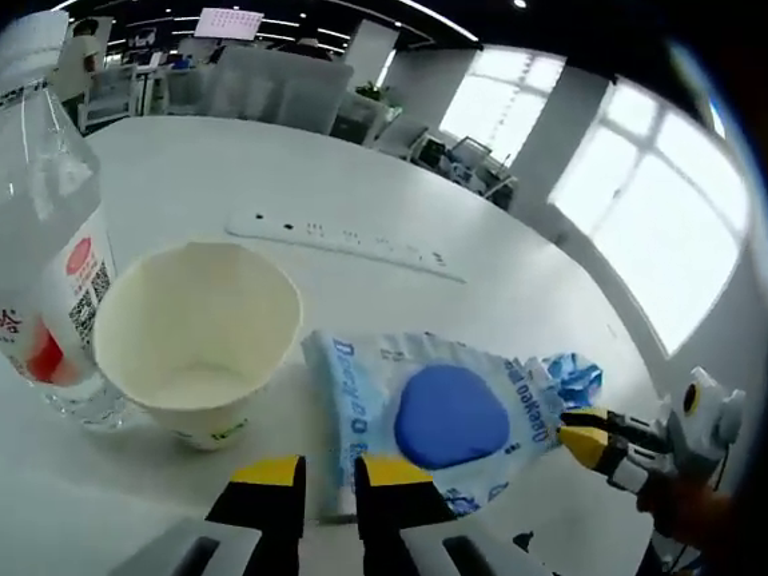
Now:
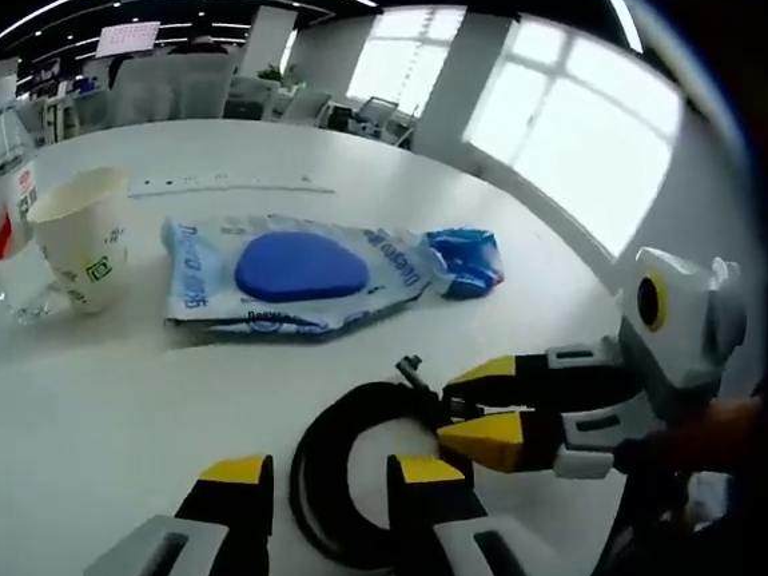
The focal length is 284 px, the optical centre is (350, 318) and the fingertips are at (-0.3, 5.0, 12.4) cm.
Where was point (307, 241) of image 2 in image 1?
[462, 380]
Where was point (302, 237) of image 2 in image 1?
[457, 373]
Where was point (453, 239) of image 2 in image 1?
[572, 384]
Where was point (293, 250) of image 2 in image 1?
[451, 395]
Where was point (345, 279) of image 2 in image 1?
[492, 439]
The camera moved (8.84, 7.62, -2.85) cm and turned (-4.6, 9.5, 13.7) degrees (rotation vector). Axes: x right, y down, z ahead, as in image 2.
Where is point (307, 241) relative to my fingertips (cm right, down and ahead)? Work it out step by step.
Match in image 1: (462, 380)
Lens distortion: too large to triangulate
Estimated depth ≈ 22.4 cm
Right of the camera ≈ -3.5 cm
Down from the camera ≈ -6.3 cm
Offset = (right, down, depth) - fingertips = (-3.5, -6.3, 22.4) - (-0.3, 5.0, 12.4) = (-3.2, -11.3, 10.0) cm
Would closing now pinch that exact spot? no
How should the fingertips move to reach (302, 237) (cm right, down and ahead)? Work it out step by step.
Match in image 1: (457, 373)
Lens distortion: too large to triangulate
Estimated depth ≈ 22.6 cm
Right of the camera ≈ -4.0 cm
Down from the camera ≈ -6.8 cm
Offset = (right, down, depth) - fingertips = (-4.0, -6.8, 22.6) - (-0.3, 5.0, 12.4) = (-3.7, -11.8, 10.2) cm
Would closing now pinch that exact spot? no
